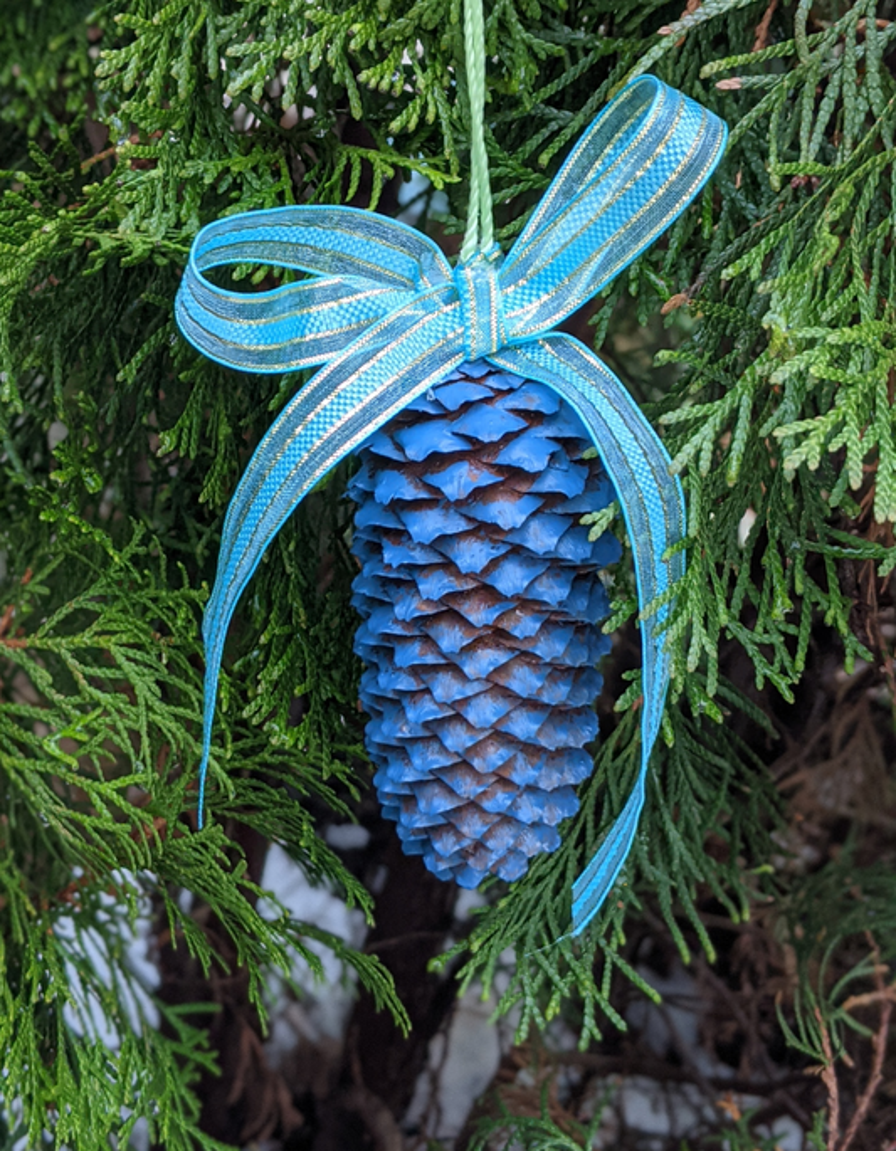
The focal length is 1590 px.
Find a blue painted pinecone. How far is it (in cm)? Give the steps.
Position in the image: (481, 619)
Edges: (471, 886), (481, 362)
Size in pixels = √((481 - 471)² + (886 - 362)²) = 524 px
Real size ≈ 10.3 cm
Distance from the camera = focal length · real size / size in pixels = 1590 · 10.3 / 524 = 31.3 cm
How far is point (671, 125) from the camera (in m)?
0.304
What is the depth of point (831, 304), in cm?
31.3
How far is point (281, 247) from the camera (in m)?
0.317
